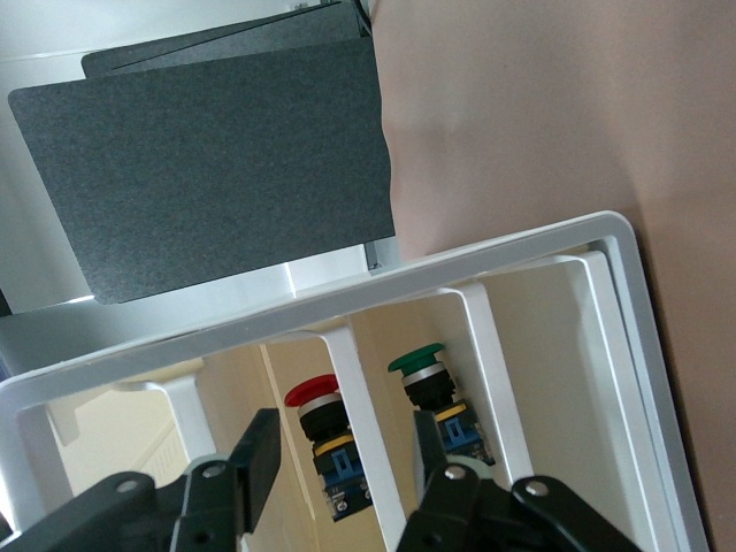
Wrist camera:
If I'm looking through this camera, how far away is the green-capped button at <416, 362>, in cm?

26.9 centimeters.

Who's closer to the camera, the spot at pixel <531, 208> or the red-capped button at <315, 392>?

The red-capped button at <315, 392>.

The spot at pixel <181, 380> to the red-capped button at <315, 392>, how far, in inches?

3.7 inches.

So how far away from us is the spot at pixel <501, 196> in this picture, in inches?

13.4 inches.

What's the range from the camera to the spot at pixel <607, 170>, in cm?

23.1 centimeters.

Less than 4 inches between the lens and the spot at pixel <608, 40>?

No.

